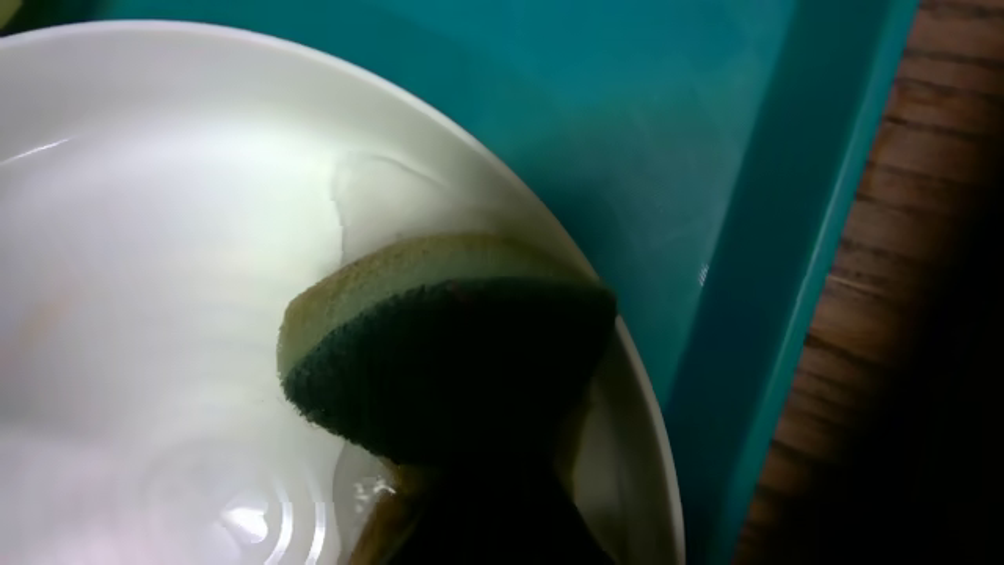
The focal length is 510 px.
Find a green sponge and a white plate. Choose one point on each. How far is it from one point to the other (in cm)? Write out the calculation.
Green sponge: pixel (444, 339), depth ~ 8.7 cm
White plate: pixel (221, 162), depth ~ 10.2 cm
Gap in the image plane ~ 5.7 cm
Depth gap = 10.2 - 8.7 = 1.5 cm
Distance = sqrt(gap in the image plane**2 + depth gap**2) = sqrt(5.7**2 + 1.5**2) = 5.9 cm
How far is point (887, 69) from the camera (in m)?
0.08
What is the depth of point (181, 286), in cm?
10.7
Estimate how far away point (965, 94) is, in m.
0.09
